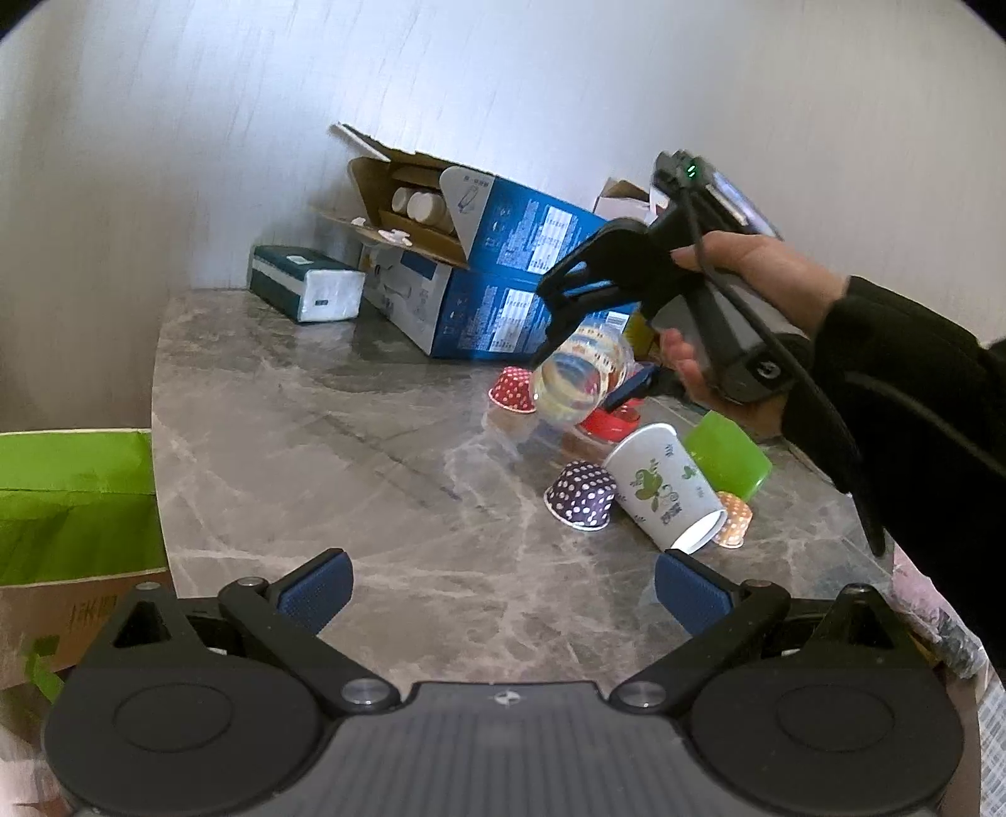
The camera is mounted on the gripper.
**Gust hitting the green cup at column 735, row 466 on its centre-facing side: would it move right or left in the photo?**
right

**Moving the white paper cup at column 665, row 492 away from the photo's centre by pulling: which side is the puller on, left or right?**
right

